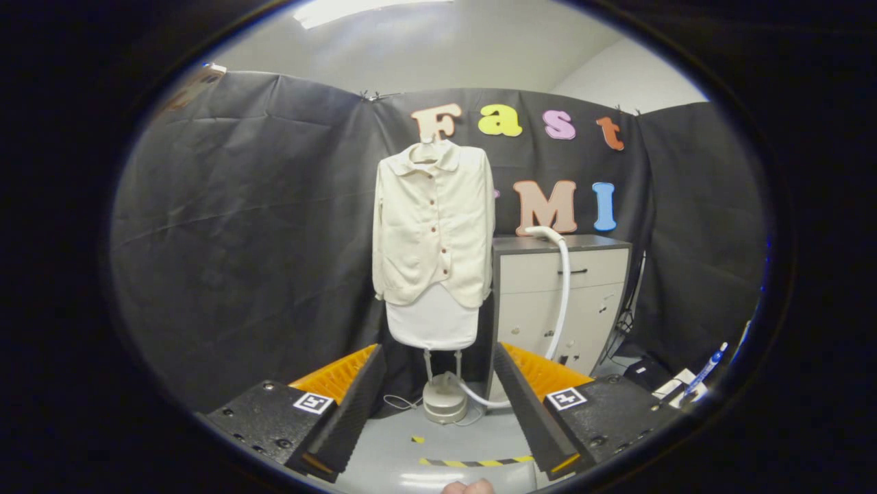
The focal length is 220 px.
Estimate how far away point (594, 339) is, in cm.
71.1
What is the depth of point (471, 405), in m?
1.018
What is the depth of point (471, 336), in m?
0.714
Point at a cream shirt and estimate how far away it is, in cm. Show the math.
Location: (434, 201)
Opposite edges: (374, 220), (494, 225)
Apparent size = sqrt((494 - 374)^2 + (225 - 220)^2) = 120 px
True size ≈ 42.0 cm
Distance = focal length * true size / apparent size = 220 * 42.0 / 120 = 77.0 cm
